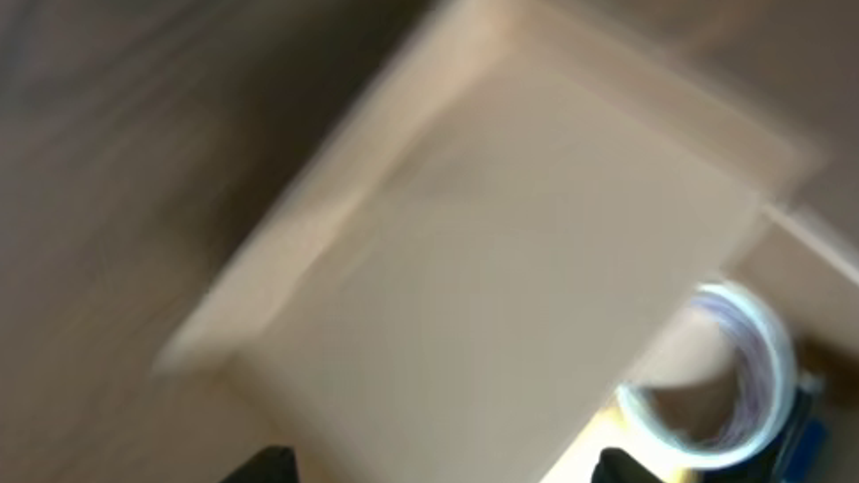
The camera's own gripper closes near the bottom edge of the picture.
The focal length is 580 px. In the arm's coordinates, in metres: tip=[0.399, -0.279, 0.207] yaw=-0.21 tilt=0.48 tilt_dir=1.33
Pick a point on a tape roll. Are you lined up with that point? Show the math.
Tape roll: pixel (748, 322)
Spot straight below the gripper: (431, 370)
Gap right in the picture ≈ 0.161 m
Gap up in the picture ≈ 0.014 m
Picture right, in the arm's axes = (cos(yaw), sin(yaw)) = (cos(-0.21), sin(-0.21)) = (0.978, -0.208)
Picture up, in the arm's axes = (-sin(yaw), cos(yaw)) = (0.208, 0.978)
Move = gap right × picture right + gap up × picture up = 0.161 × (0.978, -0.208) + 0.014 × (0.208, 0.978) = (0.160, -0.020) m
Target = tip + move = (0.399, -0.279) + (0.160, -0.020) = (0.559, -0.299) m
Distance to move = √(0.160² + (-0.020)²) = 0.161 m
Lined up (within 0.02 m)? 0.161 ≥ 0.02, so no
